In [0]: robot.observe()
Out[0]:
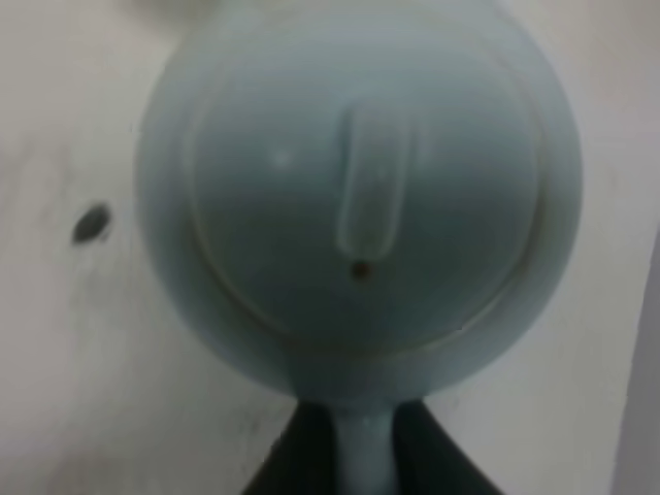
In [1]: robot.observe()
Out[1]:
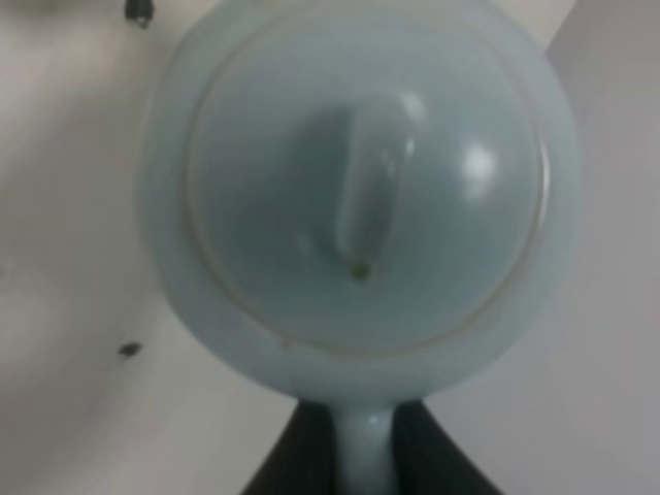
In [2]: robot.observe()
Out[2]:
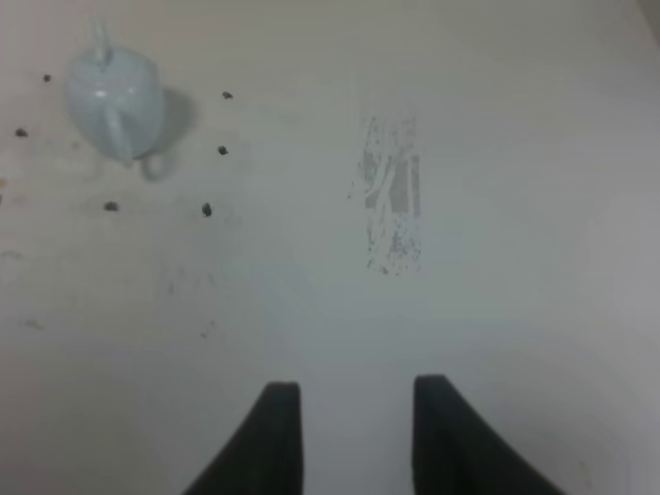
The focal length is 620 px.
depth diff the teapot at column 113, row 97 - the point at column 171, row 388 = 6 cm.
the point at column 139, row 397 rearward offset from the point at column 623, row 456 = 28 cm.
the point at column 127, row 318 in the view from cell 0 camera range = 18 cm.
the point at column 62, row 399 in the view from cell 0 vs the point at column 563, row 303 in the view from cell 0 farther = The point at column 563, row 303 in the view from cell 0.
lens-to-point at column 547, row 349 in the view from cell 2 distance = 41 cm.
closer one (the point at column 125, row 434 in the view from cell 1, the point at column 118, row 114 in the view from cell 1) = The point at column 118, row 114 in the view from cell 1.
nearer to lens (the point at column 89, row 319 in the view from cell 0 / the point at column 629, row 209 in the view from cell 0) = The point at column 89, row 319 in the view from cell 0.
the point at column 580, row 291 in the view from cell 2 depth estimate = 44 cm.
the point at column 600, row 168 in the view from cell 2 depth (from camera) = 51 cm.
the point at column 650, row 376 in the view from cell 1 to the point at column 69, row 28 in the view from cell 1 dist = 42 cm.
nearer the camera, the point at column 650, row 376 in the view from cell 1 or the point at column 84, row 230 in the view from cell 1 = The point at column 84, row 230 in the view from cell 1.
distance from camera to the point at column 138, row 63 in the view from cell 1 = 17 cm.
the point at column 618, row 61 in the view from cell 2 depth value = 60 cm.
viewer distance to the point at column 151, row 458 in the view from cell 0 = 20 cm.
